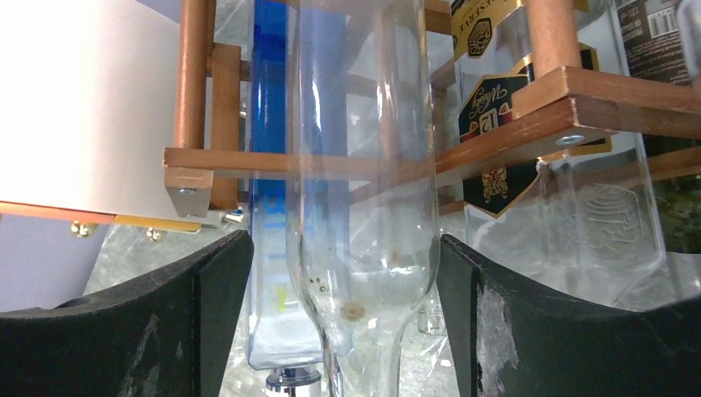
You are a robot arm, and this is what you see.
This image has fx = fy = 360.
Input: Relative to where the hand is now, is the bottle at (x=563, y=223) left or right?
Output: right
